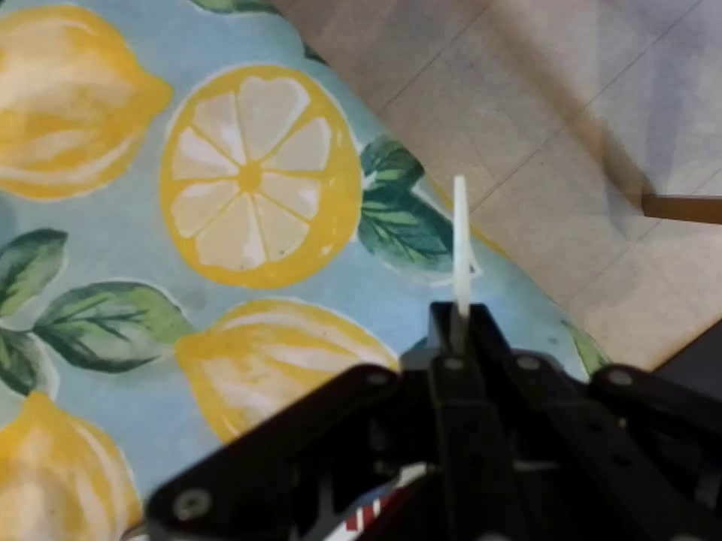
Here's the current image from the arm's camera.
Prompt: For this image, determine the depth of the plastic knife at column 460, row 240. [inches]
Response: 6.3

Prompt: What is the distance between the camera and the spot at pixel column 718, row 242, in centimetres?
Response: 92.2

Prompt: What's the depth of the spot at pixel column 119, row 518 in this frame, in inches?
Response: 8.5

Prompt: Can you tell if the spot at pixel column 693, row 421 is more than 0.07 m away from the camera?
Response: yes

